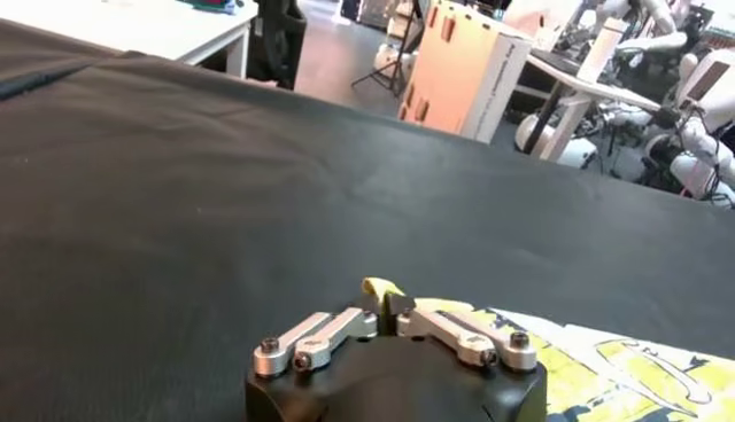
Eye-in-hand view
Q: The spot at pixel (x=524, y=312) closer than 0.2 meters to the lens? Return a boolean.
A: false
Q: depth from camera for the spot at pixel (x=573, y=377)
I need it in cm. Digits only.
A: 21.5
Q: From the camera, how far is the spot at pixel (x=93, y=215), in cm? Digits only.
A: 23.7
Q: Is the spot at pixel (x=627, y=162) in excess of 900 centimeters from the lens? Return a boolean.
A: false
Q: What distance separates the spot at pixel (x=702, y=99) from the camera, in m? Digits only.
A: 1.636
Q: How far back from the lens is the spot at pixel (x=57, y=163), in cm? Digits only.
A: 26.7
